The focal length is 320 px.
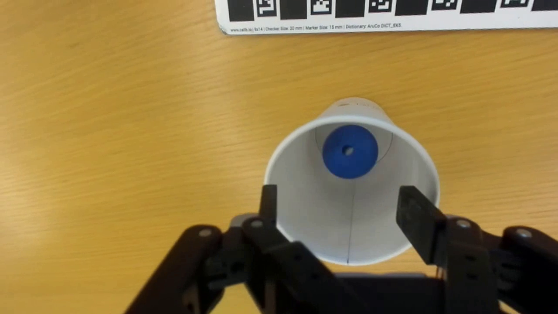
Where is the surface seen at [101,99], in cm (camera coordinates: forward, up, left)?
(31.4, 5.9, 17.5)

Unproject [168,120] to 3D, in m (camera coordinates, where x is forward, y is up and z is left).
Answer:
(0.305, 0.037, 0.107)

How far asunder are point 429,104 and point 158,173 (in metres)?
0.26

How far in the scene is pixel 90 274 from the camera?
1.409 feet

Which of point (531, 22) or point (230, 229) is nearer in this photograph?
point (230, 229)

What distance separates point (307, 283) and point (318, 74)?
19.9 centimetres

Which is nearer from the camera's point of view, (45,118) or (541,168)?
(541,168)

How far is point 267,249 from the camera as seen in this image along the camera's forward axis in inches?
3.94

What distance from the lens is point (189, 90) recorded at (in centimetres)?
28.7

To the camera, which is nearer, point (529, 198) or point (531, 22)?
point (531, 22)

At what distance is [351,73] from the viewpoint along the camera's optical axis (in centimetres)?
24.8

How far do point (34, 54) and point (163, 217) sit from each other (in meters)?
0.20

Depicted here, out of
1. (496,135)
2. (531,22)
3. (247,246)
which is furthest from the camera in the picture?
(496,135)

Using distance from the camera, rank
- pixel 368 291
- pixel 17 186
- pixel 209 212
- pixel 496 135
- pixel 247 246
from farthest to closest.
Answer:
pixel 17 186 → pixel 209 212 → pixel 496 135 → pixel 247 246 → pixel 368 291

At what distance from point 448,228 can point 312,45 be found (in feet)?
0.57

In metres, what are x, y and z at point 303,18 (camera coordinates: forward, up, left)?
(0.234, 0.103, -0.017)

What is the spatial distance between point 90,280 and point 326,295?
1.529 ft

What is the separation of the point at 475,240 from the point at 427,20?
16.2 cm

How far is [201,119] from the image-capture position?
296 millimetres

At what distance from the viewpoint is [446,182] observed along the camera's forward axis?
10.37 inches

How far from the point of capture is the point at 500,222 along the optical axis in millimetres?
266

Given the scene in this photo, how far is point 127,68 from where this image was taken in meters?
0.29

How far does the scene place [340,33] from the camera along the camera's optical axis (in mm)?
238
